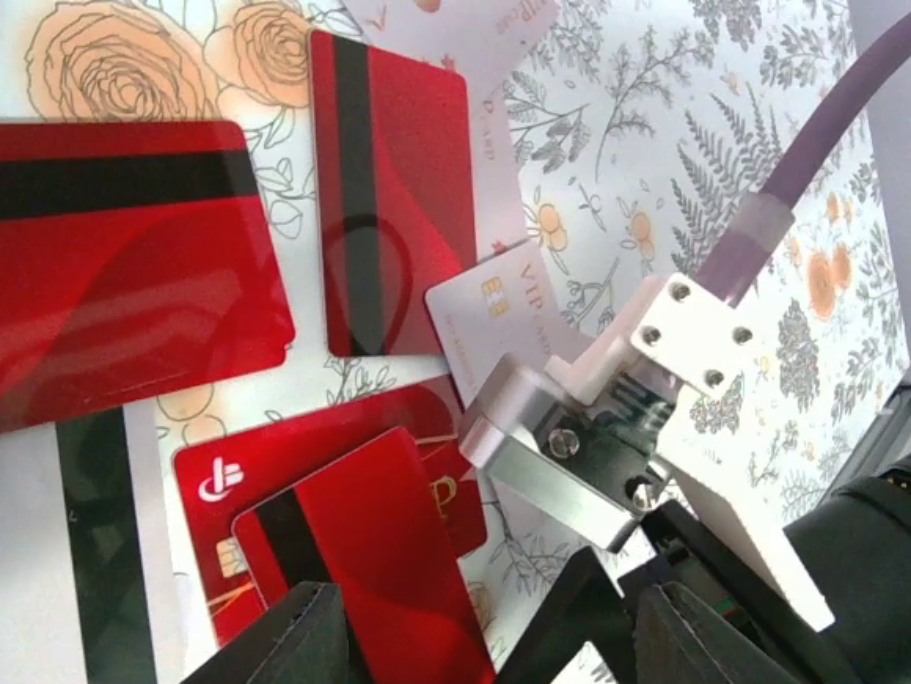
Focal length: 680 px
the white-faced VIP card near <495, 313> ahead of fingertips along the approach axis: 13.2 cm
